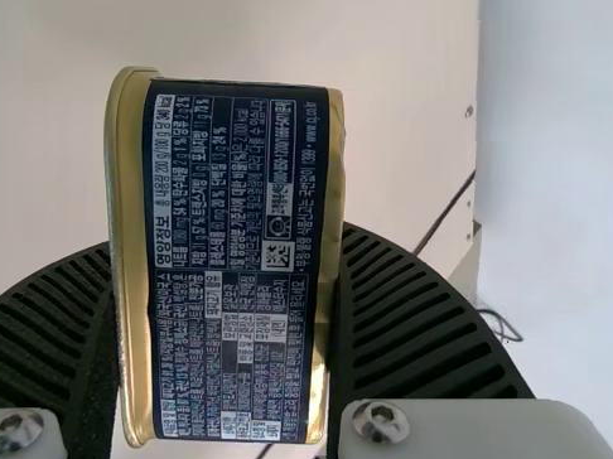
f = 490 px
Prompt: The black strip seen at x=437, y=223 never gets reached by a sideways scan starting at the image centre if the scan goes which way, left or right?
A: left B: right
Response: A: left

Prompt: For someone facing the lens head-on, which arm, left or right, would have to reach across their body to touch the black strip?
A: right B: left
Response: A: right

